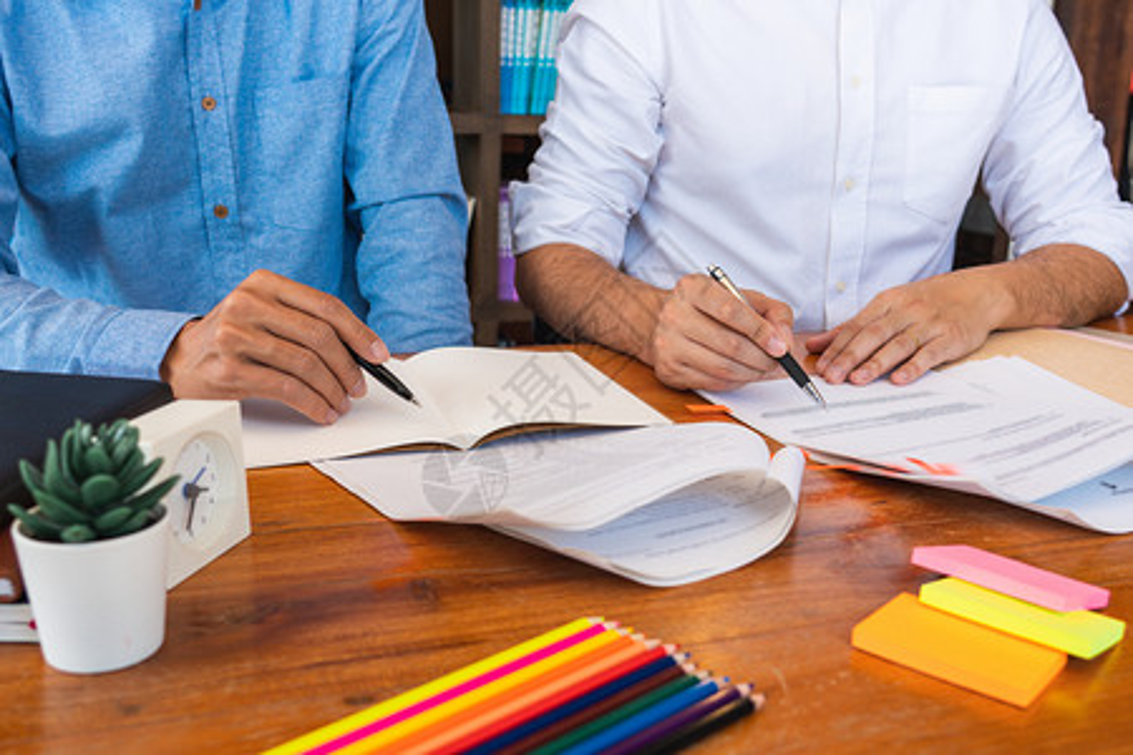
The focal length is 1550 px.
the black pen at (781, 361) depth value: 42 inches
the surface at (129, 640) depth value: 28 inches
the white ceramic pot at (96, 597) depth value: 27 inches
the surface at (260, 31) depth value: 52 inches
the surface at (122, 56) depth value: 49 inches
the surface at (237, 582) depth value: 31 inches
